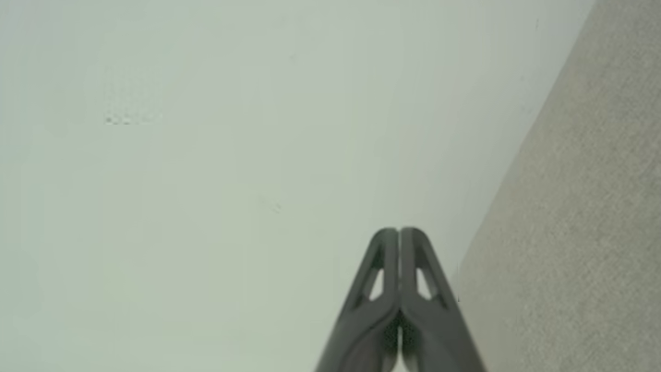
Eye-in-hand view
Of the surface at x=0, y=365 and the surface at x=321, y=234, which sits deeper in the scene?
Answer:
surface at x=0, y=365
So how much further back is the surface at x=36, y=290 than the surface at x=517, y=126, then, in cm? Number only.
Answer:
35.2
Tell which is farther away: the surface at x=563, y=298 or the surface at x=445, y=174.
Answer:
surface at x=445, y=174
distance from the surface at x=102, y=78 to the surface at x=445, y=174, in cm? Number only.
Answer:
50.9
